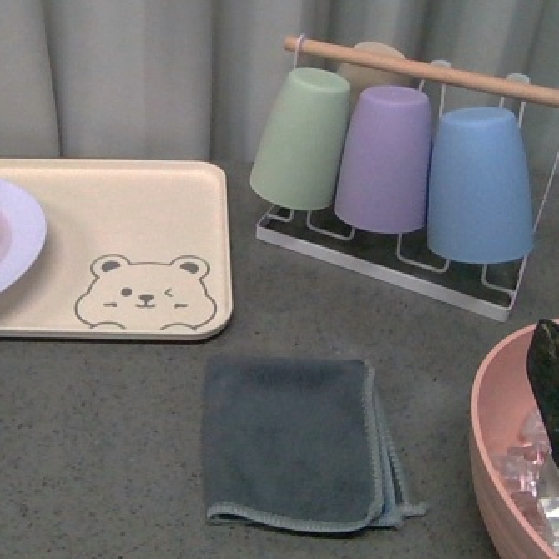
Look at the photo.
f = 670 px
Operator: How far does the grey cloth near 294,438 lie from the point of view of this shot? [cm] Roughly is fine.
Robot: That's 44 cm.
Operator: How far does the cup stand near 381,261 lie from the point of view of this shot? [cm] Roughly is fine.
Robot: That's 60 cm.
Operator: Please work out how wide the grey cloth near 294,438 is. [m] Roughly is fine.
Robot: The grey cloth near 294,438: about 0.12 m.
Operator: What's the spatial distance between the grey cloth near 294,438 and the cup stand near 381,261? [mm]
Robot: ~221 mm
